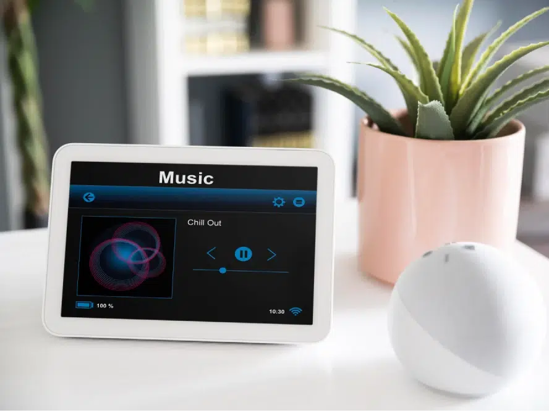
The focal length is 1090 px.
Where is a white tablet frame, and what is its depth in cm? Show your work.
Position in the image: (188, 326)
Edges: (50, 245), (332, 250)
Span in pixels = √((332 − 50)² + (250 − 245)²) = 282 px
Real span ≈ 20.0 cm
Depth = focal length × real span / span in pixels = 1090 × 20.0 / 282 = 77.3 cm
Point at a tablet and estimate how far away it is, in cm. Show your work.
Position in the image: (191, 242)
Edges: (50, 242), (332, 245)
Span in pixels = √((332 − 50)² + (245 − 242)²) = 282 px
Real span ≈ 20.0 cm
Depth = focal length × real span / span in pixels = 1090 × 20.0 / 282 = 77.3 cm
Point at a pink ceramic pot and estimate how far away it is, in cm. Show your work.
Position in the image: (434, 195)
Edges: (359, 218), (521, 168)
Span in pixels = √((521 − 359)² + (218 − 168)²) = 170 px
Real span ≈ 12.7 cm
Depth = focal length × real span / span in pixels = 1090 × 12.7 / 170 = 81.4 cm
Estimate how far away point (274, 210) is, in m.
0.780
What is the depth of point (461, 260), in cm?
70.8
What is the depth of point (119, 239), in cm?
77.8
